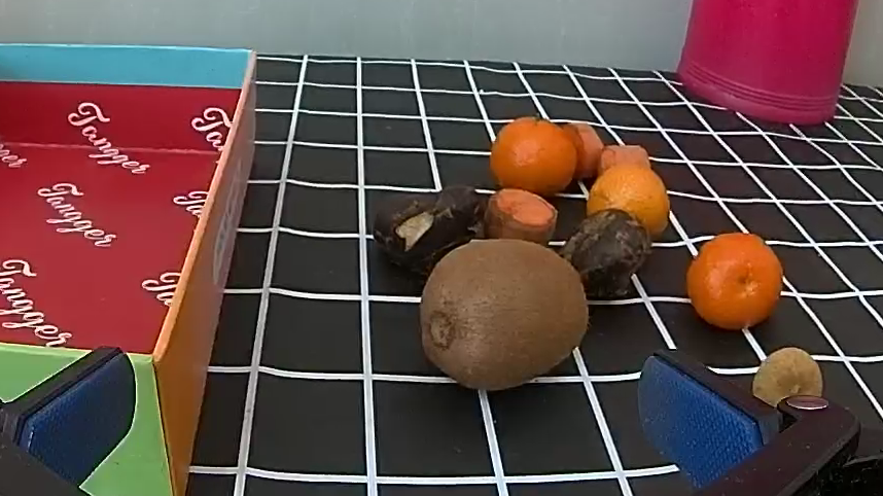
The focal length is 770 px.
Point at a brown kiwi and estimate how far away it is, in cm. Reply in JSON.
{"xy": [501, 311], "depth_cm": 23.9}
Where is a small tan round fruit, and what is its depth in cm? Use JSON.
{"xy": [787, 370], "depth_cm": 23.6}
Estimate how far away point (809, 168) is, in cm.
44.6
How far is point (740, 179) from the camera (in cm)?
42.7
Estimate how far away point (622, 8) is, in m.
0.60
